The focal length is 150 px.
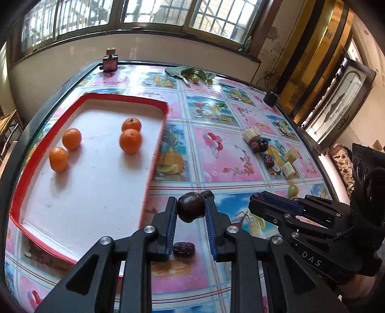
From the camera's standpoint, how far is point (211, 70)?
44.22 inches

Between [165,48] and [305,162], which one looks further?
[165,48]

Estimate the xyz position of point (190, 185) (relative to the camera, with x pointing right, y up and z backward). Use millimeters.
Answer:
(-1, -32, -206)

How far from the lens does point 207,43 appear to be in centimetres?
90.1

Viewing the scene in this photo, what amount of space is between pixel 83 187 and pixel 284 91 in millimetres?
1585

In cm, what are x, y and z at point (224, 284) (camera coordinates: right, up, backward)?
(3.9, -14.2, -12.7)

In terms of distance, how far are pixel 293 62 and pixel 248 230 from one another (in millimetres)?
1512

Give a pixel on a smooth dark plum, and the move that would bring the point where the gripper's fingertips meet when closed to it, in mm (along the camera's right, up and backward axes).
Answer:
[191,206], offset (1, 0, 15)

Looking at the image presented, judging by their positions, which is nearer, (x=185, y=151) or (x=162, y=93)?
(x=185, y=151)

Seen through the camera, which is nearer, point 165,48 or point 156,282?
point 156,282

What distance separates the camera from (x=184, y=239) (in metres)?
0.159

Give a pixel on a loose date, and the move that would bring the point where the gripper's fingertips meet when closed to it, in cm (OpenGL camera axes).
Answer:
(183, 249), offset (-0.7, -5.8, -0.9)

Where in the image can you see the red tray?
(155, 148)

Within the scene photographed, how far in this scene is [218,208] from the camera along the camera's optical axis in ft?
0.640

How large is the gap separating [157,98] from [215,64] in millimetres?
1073

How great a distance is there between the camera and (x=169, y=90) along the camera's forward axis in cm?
35.9

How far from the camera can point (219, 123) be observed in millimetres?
318

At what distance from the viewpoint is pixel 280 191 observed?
0.808 feet

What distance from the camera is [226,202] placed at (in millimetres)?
204

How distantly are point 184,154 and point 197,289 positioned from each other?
19.5 centimetres
